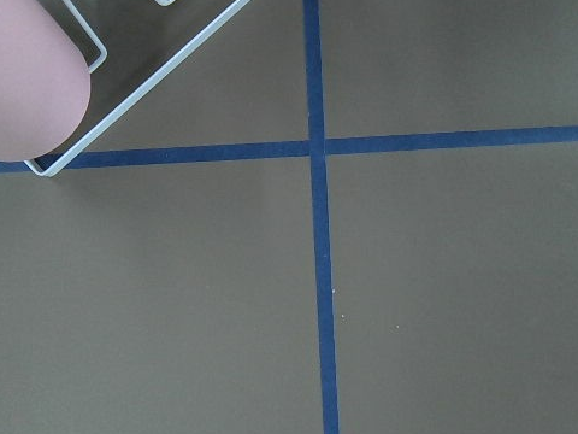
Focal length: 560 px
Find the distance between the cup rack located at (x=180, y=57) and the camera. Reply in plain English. About 349 mm.
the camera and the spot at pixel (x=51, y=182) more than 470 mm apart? nope
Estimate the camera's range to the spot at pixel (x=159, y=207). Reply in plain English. 350 mm.
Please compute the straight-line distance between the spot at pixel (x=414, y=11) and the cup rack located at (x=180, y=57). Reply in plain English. My estimate is 148 mm.
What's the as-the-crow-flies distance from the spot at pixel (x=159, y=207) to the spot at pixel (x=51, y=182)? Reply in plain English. They're about 70 mm apart.
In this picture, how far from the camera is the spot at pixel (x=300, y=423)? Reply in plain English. I'd estimate 354 mm.
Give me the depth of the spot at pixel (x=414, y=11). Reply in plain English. Looks like 353 mm.
